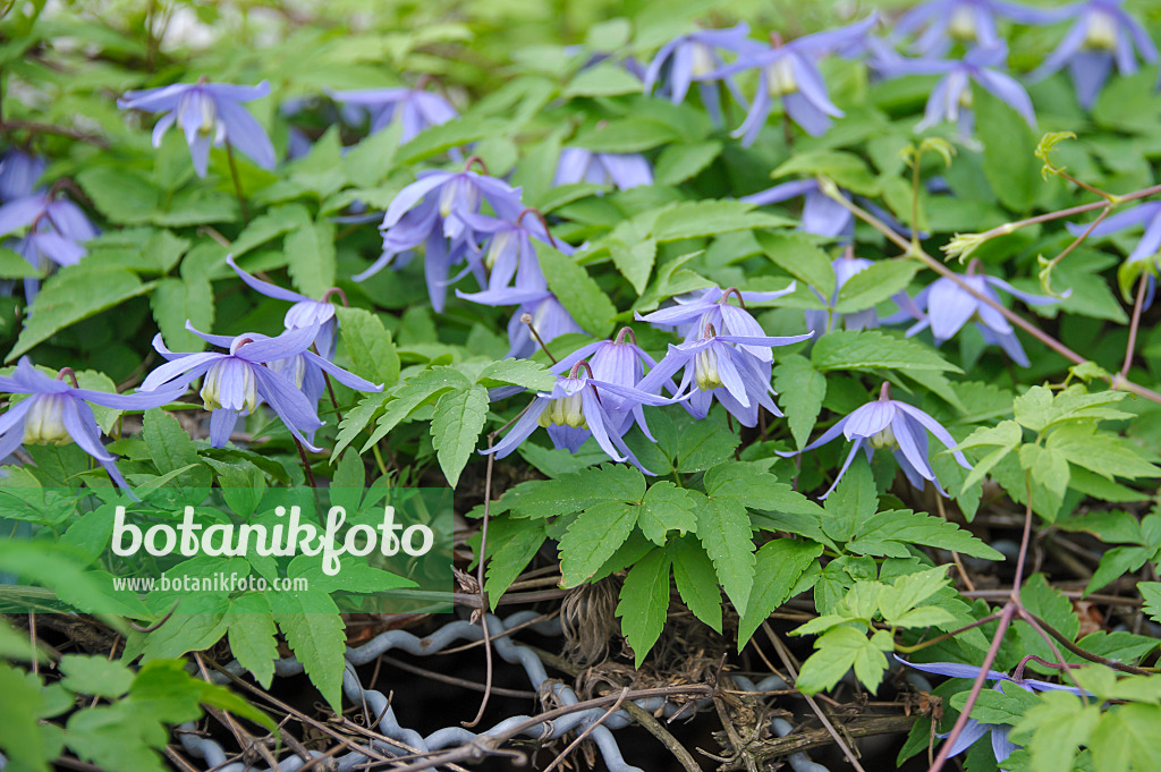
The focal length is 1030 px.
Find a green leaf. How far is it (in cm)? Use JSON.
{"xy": [874, 353], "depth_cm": 30.3}
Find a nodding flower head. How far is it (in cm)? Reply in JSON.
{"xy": [890, 438], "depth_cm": 29.6}
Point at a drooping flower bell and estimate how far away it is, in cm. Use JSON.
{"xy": [253, 380], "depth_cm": 27.6}
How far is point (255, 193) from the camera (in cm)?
39.0
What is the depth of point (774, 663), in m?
0.315
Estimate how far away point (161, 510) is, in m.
0.276
